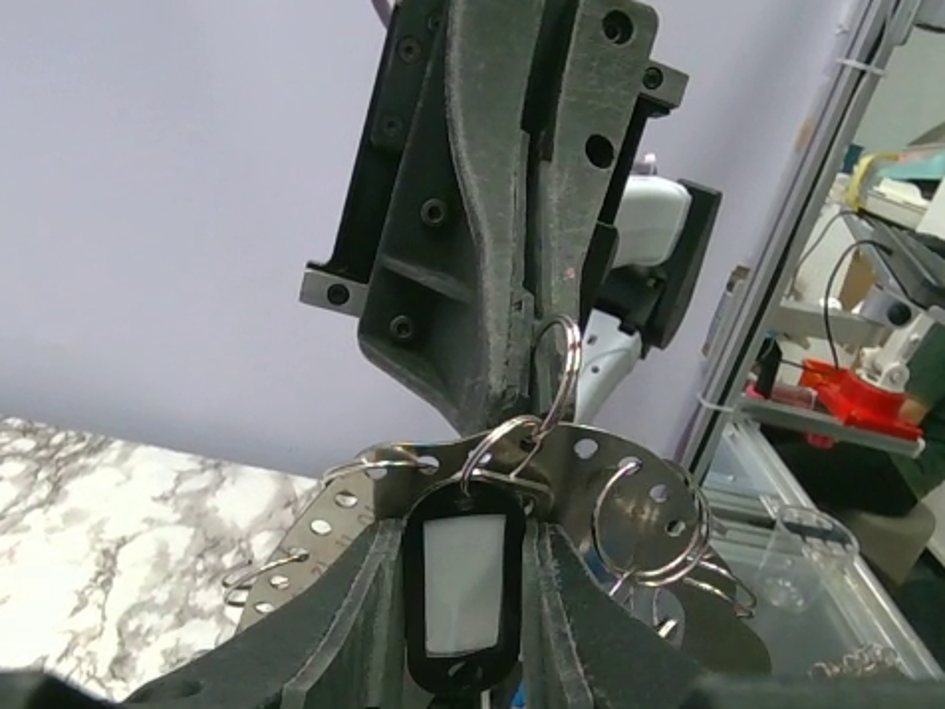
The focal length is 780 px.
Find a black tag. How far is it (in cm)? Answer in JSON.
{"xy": [475, 672], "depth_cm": 14.5}
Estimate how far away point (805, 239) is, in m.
0.726
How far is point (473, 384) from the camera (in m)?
0.149
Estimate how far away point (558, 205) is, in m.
0.168
